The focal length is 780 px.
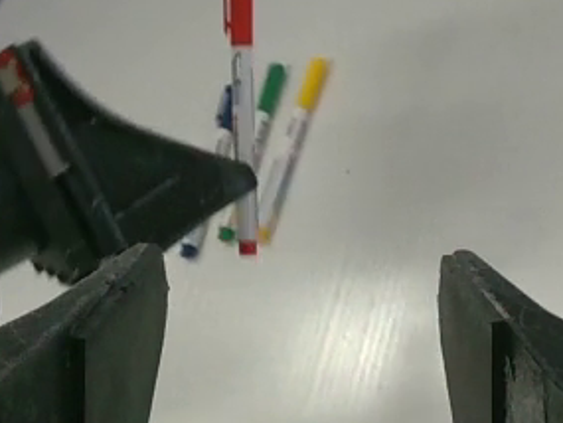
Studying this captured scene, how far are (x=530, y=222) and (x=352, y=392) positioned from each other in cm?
13.3

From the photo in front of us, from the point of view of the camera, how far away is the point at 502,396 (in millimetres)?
97

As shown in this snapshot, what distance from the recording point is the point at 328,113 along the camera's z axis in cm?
53.0

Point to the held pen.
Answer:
(240, 97)

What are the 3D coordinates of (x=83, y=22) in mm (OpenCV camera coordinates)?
(-190, -182, 753)

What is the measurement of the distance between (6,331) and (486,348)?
6.3 cm

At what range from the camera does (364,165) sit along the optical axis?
0.493m

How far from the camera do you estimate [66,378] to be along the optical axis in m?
0.095

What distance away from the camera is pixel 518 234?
41.5 centimetres

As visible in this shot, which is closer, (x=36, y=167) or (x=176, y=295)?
(x=36, y=167)

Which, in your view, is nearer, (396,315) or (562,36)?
(396,315)

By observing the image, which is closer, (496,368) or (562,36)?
(496,368)

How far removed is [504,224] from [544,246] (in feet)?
0.087

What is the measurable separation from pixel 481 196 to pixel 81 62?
0.429 metres

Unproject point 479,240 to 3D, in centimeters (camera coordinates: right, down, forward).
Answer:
(11.0, 1.6, 42.6)

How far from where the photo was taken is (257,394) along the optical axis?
0.453m

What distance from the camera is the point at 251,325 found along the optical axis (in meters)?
0.478

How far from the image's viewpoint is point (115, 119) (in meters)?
0.323
